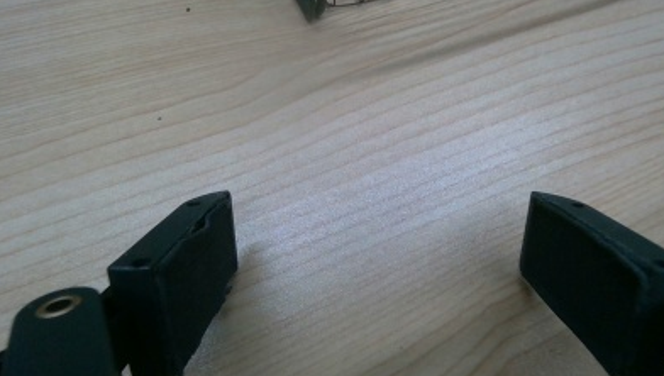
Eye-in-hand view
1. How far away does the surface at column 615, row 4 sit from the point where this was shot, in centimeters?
15.9
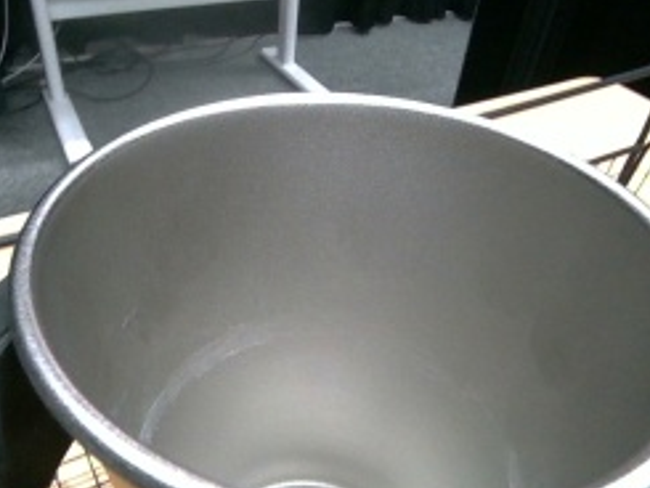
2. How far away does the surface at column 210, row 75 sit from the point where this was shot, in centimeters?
184.2
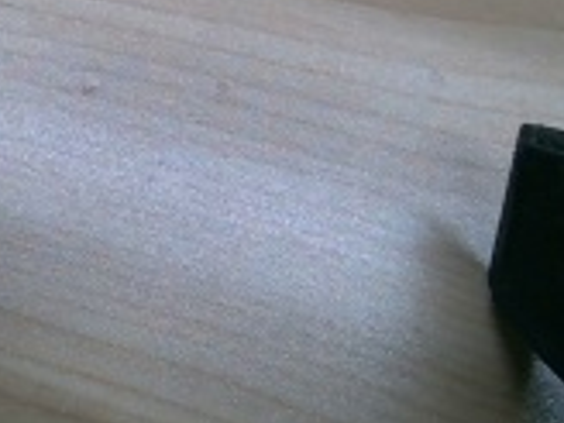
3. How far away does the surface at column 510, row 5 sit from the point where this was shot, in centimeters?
12.9
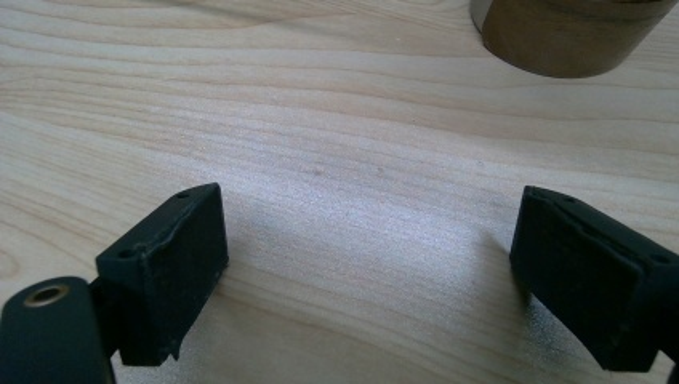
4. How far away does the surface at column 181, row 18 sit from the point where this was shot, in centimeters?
14.7
